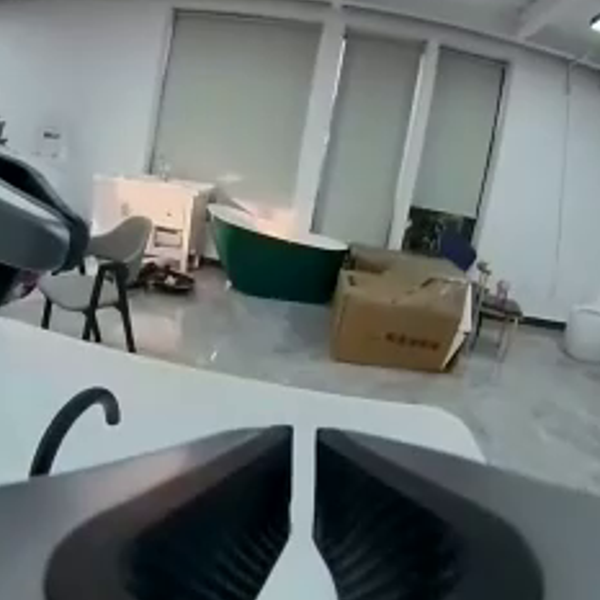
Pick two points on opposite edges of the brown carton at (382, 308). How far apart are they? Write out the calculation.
Actual size ≈ 88.0 cm
Edge pixels: (333, 303), (472, 318)
Apparent size = √((472 − 333)² + (318 − 303)²) = 140 px
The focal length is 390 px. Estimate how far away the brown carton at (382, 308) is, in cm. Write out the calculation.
Depth = focal length × actual size ÷ apparent size = 390 × 88.0 ÷ 140 = 245.1 cm
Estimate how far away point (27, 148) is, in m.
3.93
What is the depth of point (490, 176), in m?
3.63
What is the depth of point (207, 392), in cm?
98.1
